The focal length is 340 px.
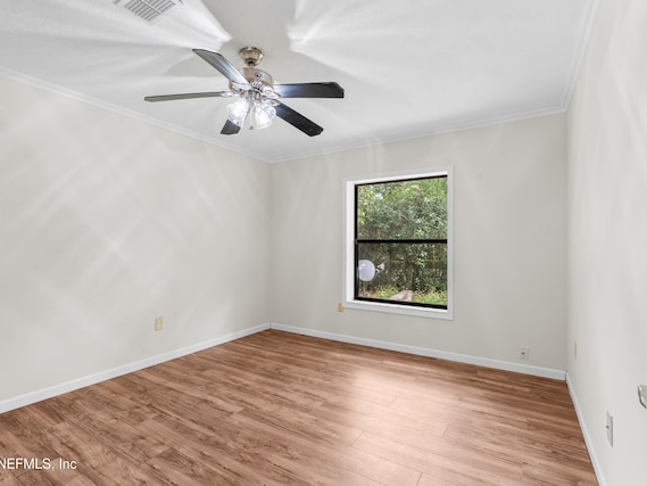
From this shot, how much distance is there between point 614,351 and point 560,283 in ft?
5.70

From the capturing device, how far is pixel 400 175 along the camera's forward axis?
3.80 m

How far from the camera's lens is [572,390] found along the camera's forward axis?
8.62 ft

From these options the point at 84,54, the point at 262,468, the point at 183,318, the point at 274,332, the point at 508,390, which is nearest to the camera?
the point at 262,468

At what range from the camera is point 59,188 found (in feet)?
8.58

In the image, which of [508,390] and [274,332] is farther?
[274,332]

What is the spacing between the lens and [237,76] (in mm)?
1951

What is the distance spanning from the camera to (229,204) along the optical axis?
13.4 ft

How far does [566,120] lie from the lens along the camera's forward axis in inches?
116

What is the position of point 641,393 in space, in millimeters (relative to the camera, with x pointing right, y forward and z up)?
(687, 760, -324)

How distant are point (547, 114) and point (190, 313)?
3918mm

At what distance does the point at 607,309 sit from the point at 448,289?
193cm

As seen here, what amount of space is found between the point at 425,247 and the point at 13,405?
3797 millimetres

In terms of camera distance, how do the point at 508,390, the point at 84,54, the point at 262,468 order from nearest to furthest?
1. the point at 262,468
2. the point at 84,54
3. the point at 508,390

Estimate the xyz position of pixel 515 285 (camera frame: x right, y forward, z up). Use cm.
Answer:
(175, 319, -38)

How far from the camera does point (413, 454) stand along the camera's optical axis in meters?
1.95

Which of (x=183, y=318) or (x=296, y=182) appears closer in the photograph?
(x=183, y=318)

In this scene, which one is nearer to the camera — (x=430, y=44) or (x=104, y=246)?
(x=430, y=44)

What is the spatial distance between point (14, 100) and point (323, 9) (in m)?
2.31

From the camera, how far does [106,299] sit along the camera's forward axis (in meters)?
2.92

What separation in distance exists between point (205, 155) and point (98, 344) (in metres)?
2.15

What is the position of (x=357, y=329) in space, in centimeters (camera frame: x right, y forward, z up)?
(39, 403, -101)

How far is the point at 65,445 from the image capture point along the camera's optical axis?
6.47ft
